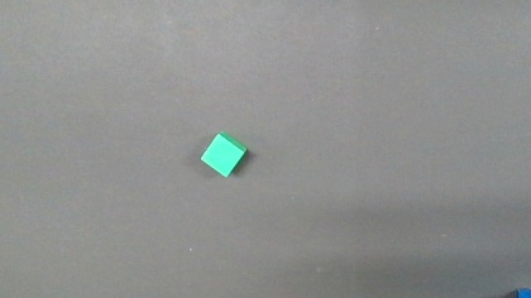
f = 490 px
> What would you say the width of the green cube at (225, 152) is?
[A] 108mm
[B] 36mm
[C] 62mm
[B]
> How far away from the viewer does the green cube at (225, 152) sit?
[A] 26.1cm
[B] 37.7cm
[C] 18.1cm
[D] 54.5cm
[D]
